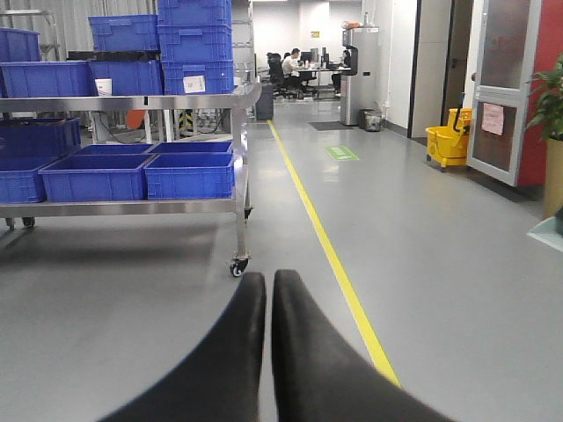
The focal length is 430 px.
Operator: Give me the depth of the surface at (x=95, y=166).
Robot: I'd say 2.26 meters.
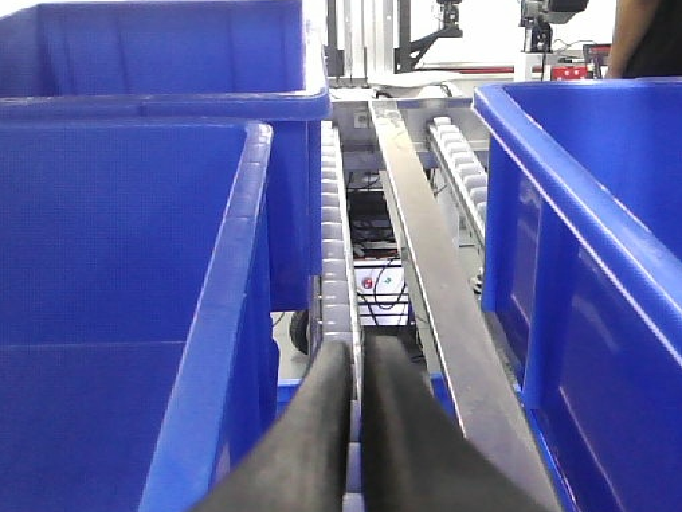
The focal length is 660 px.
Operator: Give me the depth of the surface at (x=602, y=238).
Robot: I'd say 0.24 meters.
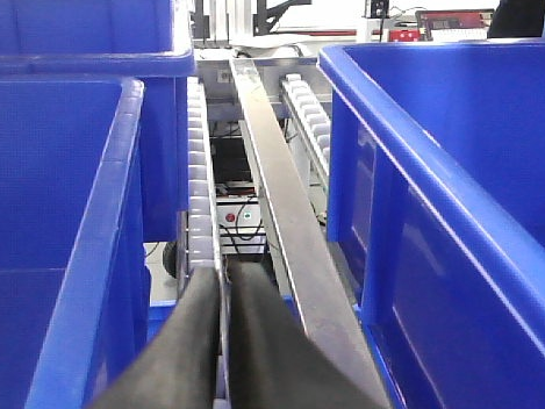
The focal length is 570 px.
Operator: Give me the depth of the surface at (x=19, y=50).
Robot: I'd say 0.81 meters.
